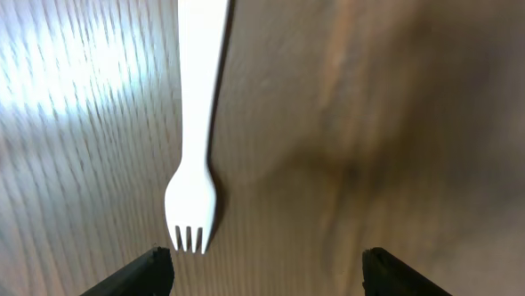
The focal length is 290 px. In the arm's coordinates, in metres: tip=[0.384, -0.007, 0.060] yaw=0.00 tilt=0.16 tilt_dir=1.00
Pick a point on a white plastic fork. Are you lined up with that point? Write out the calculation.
White plastic fork: at (186, 212)
Where the gripper would land: (250, 184)
Offset right in the image ≈ -0.036 m
Offset up in the image ≈ -0.016 m
Image right, in the arm's axes = (cos(yaw), sin(yaw)) = (cos(0.00), sin(0.00)) = (1.000, 0.000)
Image up, in the arm's axes = (-sin(yaw), cos(yaw)) = (0.000, 1.000)
Move = offset right × image right + offset up × image up = -0.036 × (1.000, 0.000) + (-0.016) × (0.000, 1.000) = (-0.036, -0.016) m
Goal = tip + move = (0.384, -0.007) + (-0.036, -0.016) = (0.348, -0.023) m
Distance to move = √((-0.036)² + (-0.016)²) = 0.039 m
Lined up (within 0.02 m)? 0.039 ≥ 0.02, so no
